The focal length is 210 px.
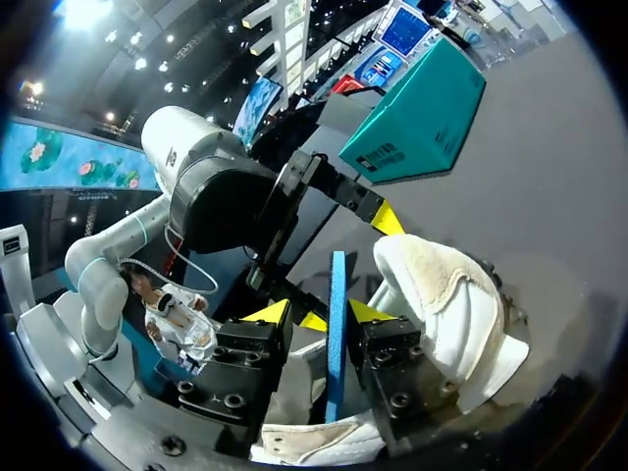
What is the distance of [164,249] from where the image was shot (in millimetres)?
4470

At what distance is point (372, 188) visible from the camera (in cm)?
60.8

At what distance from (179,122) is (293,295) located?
0.242 metres

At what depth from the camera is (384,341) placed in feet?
0.232

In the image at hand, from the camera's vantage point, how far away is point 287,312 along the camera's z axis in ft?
0.343

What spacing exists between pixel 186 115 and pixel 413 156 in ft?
1.188

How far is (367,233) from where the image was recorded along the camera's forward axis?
1.453 feet

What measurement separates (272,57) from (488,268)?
735.0 centimetres

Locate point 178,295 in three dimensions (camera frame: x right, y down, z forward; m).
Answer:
(-1.010, 0.500, 1.188)

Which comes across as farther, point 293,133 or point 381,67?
point 381,67

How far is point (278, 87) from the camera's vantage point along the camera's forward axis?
18.077 feet

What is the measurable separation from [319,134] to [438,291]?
8.525 feet

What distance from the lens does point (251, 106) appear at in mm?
5511

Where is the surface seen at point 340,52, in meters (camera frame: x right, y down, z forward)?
(0.817, -6.387, 5.650)

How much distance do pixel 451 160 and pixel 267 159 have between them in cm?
253.7

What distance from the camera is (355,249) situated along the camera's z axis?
0.440 meters

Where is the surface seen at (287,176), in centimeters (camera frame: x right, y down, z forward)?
(-2.4, -4.0, 16.1)

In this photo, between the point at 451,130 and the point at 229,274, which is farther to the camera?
the point at 229,274

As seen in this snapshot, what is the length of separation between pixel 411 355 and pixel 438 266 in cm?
3.8

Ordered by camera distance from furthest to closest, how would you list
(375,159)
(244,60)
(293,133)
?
(244,60) > (293,133) > (375,159)

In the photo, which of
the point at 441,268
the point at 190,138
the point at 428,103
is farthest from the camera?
the point at 428,103

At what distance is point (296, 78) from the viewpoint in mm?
5769

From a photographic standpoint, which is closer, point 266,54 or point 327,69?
point 266,54
